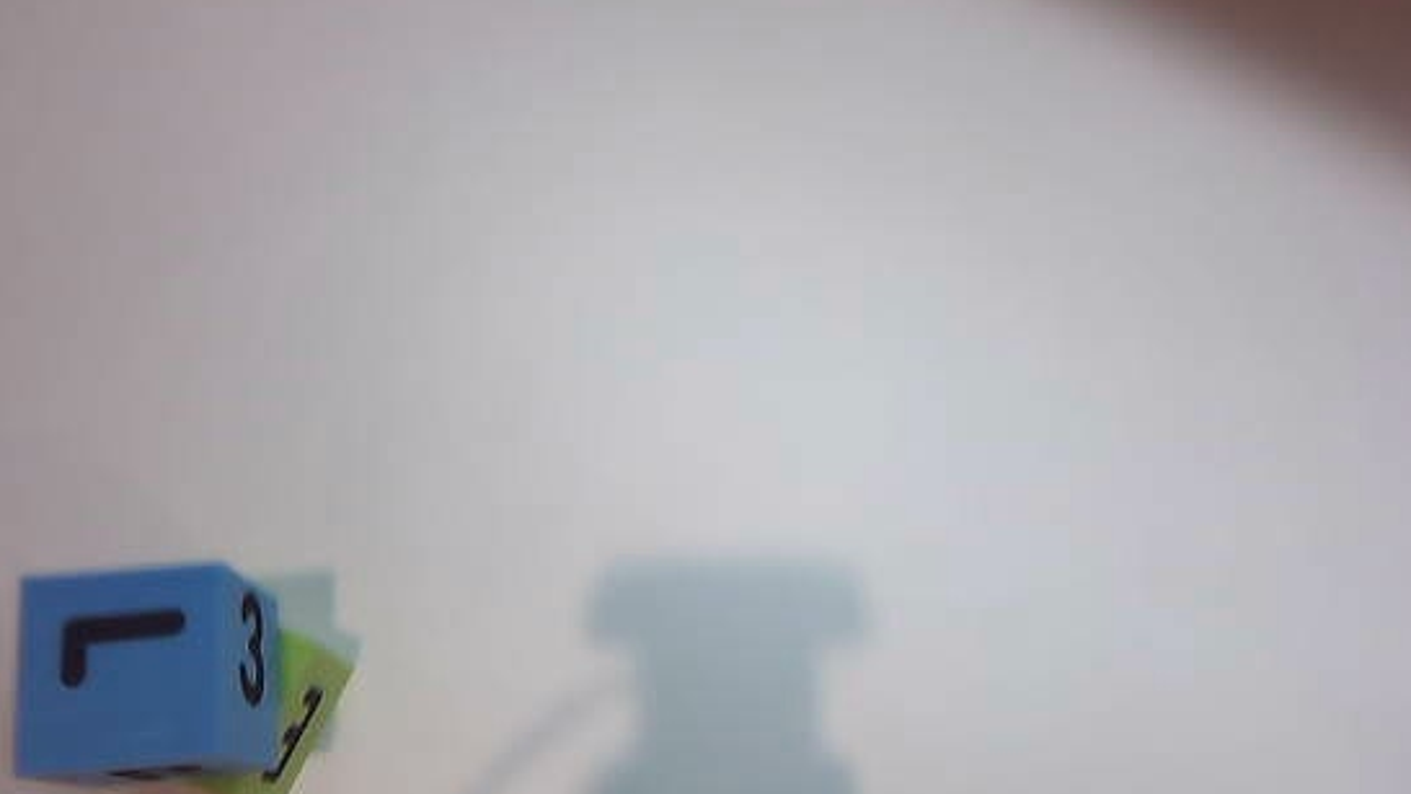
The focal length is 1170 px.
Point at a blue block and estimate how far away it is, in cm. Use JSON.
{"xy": [151, 663], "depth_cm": 29.9}
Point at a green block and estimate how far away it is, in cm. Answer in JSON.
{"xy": [311, 673], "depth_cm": 37.6}
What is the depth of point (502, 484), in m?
0.416
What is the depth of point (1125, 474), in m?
0.436
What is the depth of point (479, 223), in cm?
43.4
